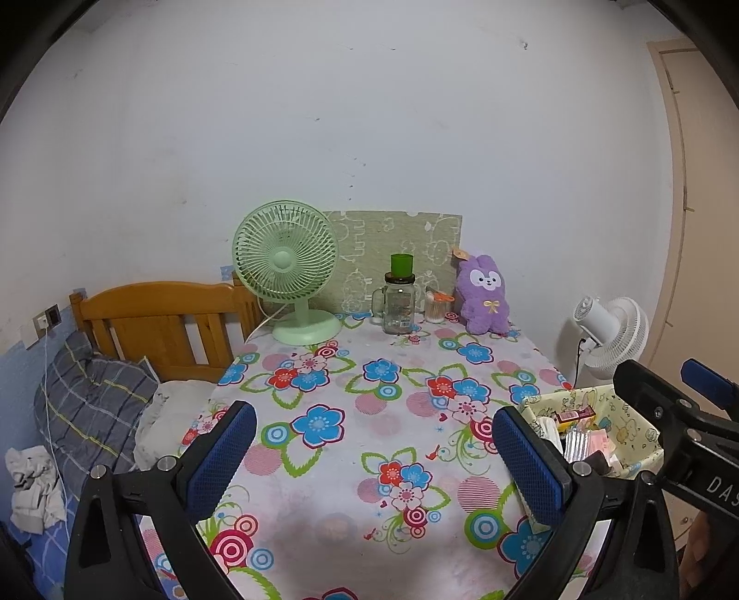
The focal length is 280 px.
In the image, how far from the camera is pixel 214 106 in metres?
0.530

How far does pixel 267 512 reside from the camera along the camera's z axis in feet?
0.874

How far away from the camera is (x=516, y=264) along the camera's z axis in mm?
768

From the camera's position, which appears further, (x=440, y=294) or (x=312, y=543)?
(x=440, y=294)

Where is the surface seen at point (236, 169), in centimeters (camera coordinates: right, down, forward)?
(-36.7, -41.3, 62.3)

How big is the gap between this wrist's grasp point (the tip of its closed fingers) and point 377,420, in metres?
0.315

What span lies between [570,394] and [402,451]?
0.248 m

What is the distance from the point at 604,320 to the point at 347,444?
2.674ft

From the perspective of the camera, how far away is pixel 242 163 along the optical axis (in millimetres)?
618

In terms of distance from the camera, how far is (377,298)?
0.793 metres

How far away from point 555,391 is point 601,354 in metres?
0.430

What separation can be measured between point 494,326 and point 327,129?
2.169 feet

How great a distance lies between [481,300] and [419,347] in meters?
0.207

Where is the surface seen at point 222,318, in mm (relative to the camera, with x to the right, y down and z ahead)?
(-457, -12, 782)

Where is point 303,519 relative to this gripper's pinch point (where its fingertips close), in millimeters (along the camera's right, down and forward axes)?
(-80, 192, 132)

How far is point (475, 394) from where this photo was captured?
47.1 cm

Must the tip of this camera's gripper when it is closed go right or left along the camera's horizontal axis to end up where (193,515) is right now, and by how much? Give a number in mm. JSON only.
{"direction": "left", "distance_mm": 52}

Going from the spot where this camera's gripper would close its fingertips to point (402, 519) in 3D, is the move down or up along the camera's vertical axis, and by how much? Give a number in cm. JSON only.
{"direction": "down", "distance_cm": 18.9}

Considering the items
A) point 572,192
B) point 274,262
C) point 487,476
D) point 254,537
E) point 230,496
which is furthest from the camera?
point 572,192

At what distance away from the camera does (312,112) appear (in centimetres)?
57.6

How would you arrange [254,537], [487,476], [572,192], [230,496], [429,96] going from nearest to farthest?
[254,537] < [230,496] < [487,476] < [429,96] < [572,192]

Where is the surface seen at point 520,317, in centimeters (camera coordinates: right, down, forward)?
(48.3, -1.5, 84.1)

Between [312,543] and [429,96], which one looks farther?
[429,96]

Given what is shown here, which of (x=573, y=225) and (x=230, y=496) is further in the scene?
(x=573, y=225)

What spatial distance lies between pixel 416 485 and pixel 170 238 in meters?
0.895

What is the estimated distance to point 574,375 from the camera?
0.953m

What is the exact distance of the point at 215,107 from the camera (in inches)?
20.95
